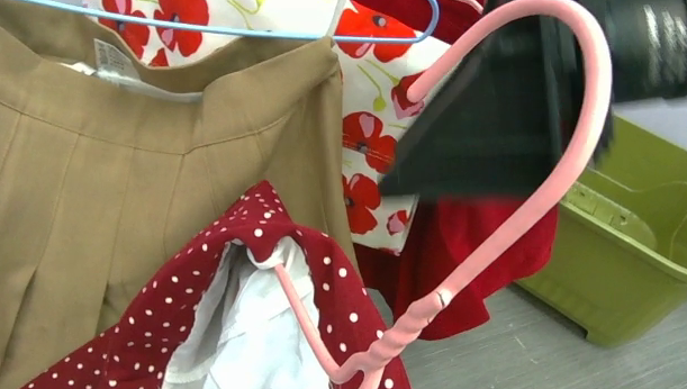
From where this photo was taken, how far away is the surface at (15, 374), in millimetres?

368 mm

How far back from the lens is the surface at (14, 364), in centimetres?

36.9 cm

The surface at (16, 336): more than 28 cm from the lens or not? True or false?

true

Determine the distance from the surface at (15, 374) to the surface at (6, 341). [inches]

1.0 in

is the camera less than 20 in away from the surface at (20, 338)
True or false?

true

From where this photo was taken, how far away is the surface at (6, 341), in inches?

14.4 in

